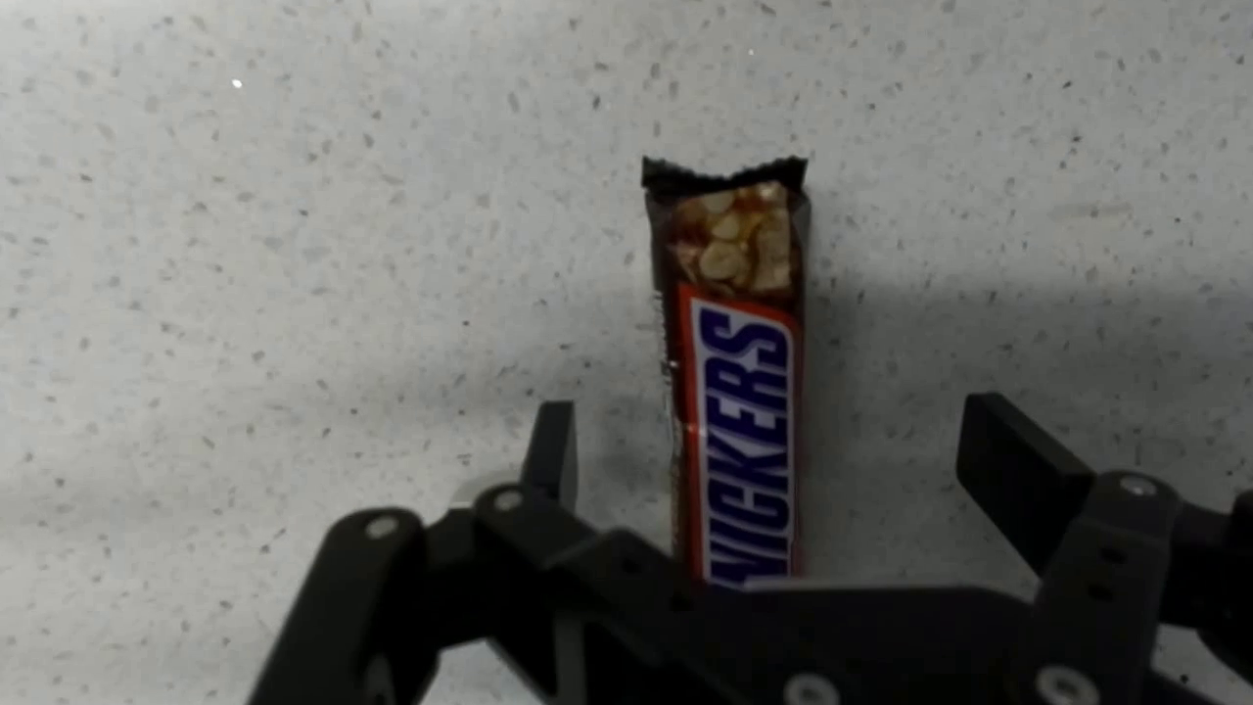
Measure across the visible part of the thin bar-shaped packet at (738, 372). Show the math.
Real span ≈ 2.9 cm
Opposite edges: (663, 373), (802, 372)
Span in the image = √((802 - 663)² + (373 - 372)²) = 139 px
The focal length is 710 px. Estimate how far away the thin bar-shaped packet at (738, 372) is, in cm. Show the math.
Distance from the camera = focal length · real span / span in the image = 710 · 2.9 / 139 = 14.8 cm
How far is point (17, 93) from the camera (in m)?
0.153
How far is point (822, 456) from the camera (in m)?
0.175
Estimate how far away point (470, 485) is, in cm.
16.9
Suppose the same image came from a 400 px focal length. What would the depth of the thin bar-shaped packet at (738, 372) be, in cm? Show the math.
Distance from the camera = focal length · real span / span in the image = 400 · 2.9 / 139 = 8.3 cm
